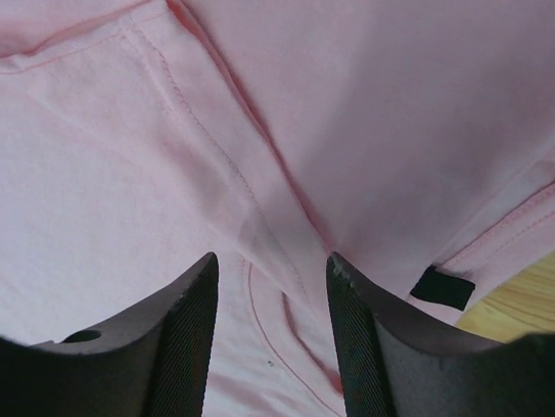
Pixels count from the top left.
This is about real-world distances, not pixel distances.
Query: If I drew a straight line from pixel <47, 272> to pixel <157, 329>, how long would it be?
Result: Somewhere around 18.0 cm.
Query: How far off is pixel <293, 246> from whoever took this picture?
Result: Roughly 17.0 cm.
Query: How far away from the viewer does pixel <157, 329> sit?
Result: Roughly 7.7 cm from the viewpoint.
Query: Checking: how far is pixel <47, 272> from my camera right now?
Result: Its depth is about 22.2 cm.
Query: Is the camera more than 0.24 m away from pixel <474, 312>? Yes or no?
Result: No
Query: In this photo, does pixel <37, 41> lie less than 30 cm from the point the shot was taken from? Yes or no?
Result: Yes
